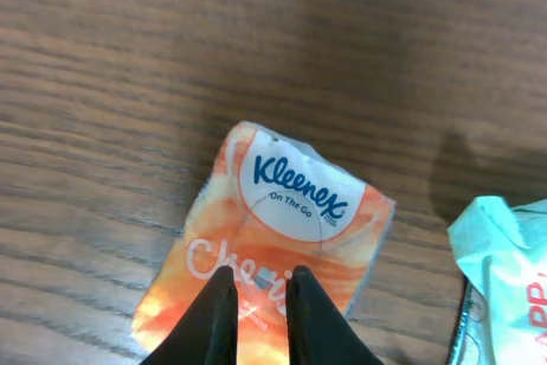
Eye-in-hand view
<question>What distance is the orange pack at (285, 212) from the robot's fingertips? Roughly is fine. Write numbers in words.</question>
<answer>one inch</answer>
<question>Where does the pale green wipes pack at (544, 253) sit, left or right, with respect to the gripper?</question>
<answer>right</answer>
